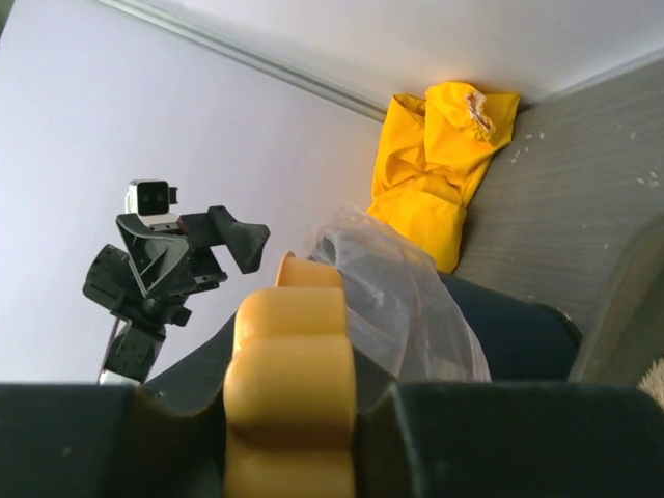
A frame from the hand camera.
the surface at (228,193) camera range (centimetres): 93.8
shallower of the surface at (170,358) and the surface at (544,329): surface at (544,329)
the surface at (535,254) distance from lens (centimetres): 58.0
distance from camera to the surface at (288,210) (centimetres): 96.9
